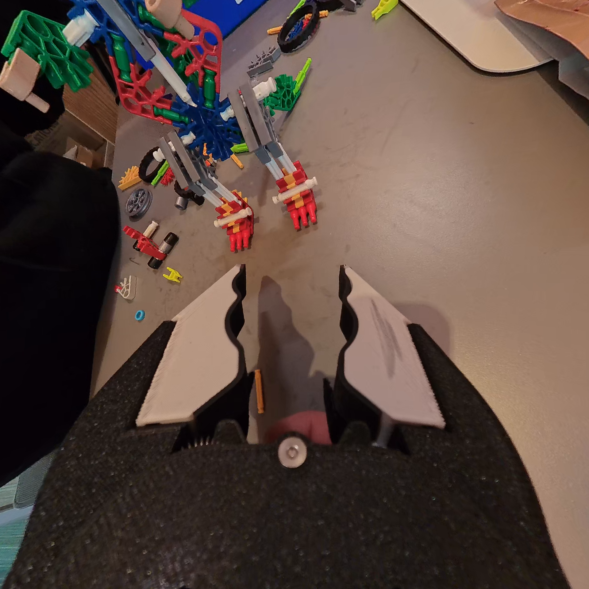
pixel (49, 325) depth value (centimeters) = 20.8
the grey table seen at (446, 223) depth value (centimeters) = 13.7
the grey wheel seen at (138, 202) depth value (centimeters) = 27.9
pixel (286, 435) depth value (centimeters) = 12.7
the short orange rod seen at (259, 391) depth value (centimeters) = 15.4
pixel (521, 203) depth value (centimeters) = 12.4
